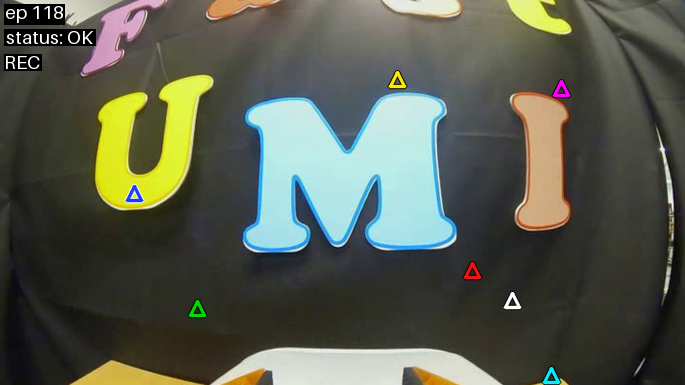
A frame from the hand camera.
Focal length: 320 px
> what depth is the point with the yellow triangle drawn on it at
In this image, the depth of the point with the yellow triangle drawn on it is roughly 50.3 cm.
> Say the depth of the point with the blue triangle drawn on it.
Along the camera's viewing axis, the point with the blue triangle drawn on it is 48.5 cm out.
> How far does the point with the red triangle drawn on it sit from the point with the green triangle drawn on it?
From the point with the green triangle drawn on it to the point with the red triangle drawn on it it is 50.9 cm.
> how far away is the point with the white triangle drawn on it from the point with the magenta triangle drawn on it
Straight-line distance, the point with the magenta triangle drawn on it to the point with the white triangle drawn on it: 51.4 cm.
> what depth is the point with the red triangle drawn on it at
The camera is separated from the point with the red triangle drawn on it by 47.7 cm.
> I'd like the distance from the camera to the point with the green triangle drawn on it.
From where the picture was taken, the point with the green triangle drawn on it is about 48.5 cm away.
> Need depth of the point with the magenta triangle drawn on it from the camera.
The camera is separated from the point with the magenta triangle drawn on it by 49.7 cm.
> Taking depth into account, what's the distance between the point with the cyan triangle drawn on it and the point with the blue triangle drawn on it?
distance from the point with the cyan triangle drawn on it to the point with the blue triangle drawn on it is roughly 102.5 cm
